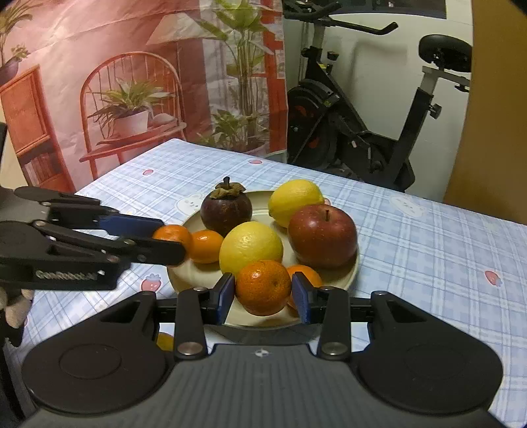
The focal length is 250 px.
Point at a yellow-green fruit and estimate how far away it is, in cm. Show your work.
Position in the image: (293, 195)
Edge pixels: (270, 215), (316, 185)
Size in the image = sqrt((316 - 270)**2 + (215 - 185)**2) = 55 px
True size ~ 6.2 cm
Distance = focal length * true size / size in the image = 250 * 6.2 / 55 = 28.2 cm
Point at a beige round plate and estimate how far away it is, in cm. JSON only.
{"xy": [189, 275], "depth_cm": 24.1}
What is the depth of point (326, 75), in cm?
94.9
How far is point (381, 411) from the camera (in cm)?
3.2
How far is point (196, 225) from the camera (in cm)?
28.8
